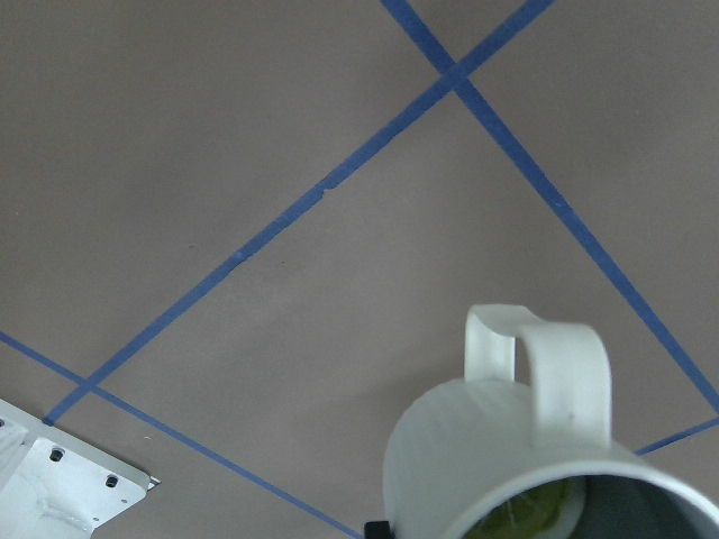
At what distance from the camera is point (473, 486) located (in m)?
0.14

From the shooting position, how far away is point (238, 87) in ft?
0.96

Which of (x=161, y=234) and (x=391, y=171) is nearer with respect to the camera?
(x=391, y=171)

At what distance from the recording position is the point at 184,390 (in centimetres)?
45.0

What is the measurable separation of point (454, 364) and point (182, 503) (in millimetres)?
350

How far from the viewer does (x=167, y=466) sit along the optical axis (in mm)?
521

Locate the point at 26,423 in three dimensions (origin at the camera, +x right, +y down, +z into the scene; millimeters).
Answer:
(-304, 138, 474)

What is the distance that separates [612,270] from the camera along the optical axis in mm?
360

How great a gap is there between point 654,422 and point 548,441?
1.260ft

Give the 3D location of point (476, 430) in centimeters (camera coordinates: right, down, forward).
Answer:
(3.6, 4.8, 16.0)

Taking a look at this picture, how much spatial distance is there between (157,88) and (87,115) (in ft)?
0.16

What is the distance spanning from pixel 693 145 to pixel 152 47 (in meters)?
0.31

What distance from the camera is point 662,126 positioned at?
0.30m

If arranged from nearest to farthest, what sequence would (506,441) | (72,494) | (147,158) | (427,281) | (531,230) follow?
(506,441) < (147,158) < (531,230) < (427,281) < (72,494)

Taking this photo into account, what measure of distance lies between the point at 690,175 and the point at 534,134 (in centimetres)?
10.2

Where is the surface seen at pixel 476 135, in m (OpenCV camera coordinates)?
(0.068, -0.080, 0.305)

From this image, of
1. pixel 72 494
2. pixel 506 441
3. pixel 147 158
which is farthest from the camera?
pixel 72 494

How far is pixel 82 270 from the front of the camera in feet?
1.23

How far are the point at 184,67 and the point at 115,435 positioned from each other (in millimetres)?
363

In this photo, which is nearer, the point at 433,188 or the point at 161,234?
the point at 433,188

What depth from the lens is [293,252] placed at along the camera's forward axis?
1.178 ft

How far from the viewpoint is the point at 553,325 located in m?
0.16
